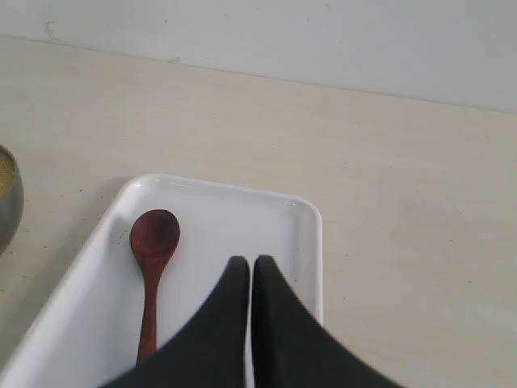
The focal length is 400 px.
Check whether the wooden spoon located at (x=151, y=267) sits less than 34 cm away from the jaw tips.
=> yes
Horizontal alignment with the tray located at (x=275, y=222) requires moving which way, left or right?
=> Looks like right.
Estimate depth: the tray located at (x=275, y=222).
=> Roughly 38.8 cm from the viewpoint.
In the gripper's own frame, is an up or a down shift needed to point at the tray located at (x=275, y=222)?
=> For pointing at the tray located at (x=275, y=222), the required vertical shift in the gripper frame is down.
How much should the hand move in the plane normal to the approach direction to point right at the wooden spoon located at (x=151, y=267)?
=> The gripper should go 8.2 cm left and 10.6 cm down.
